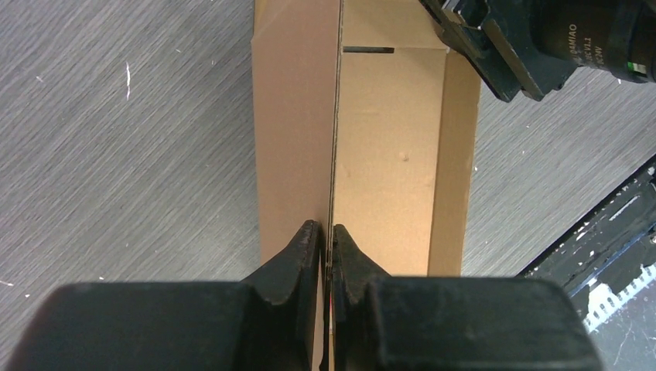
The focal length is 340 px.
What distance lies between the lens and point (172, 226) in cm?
27.1

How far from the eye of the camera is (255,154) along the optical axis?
25.5 centimetres

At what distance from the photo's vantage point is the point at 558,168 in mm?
323

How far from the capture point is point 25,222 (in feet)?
0.821

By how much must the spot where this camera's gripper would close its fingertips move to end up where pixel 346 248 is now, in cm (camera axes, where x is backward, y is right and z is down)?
(4.4, 0.8, 0.1)

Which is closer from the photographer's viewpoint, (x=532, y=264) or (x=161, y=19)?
(x=161, y=19)

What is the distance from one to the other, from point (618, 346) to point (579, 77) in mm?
331

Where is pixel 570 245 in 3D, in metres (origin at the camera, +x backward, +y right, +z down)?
(-0.350, 0.257, 0.061)

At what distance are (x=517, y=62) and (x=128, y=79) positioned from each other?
24.7 cm

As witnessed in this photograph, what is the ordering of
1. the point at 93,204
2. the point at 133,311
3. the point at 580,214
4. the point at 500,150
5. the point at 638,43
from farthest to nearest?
1. the point at 580,214
2. the point at 500,150
3. the point at 93,204
4. the point at 638,43
5. the point at 133,311

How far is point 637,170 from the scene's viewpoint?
1.128 ft

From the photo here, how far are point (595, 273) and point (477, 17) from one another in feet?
1.201

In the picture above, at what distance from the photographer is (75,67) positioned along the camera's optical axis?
230 mm

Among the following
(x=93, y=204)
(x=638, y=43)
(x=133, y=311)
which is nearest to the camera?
(x=133, y=311)

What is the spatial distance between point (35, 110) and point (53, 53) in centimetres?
4.2

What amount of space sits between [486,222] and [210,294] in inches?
13.24

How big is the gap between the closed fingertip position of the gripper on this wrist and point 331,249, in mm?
32

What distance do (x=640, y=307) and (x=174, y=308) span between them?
53.8 centimetres

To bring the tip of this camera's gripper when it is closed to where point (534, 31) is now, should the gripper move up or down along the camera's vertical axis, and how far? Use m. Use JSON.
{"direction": "up", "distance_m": 0.084}

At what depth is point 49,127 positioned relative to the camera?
237 mm

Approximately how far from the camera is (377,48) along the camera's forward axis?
0.841ft

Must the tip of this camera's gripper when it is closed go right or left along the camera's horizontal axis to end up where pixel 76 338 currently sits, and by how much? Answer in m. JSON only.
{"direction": "left", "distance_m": 0.021}

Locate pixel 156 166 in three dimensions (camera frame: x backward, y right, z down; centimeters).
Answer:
(-25.7, -13.2, -1.6)

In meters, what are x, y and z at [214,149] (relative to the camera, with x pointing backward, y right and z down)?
(-0.261, -0.088, -0.030)

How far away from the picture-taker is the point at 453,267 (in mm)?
311

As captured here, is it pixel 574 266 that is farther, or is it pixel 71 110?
pixel 574 266

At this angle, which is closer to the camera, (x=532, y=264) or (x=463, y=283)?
(x=463, y=283)
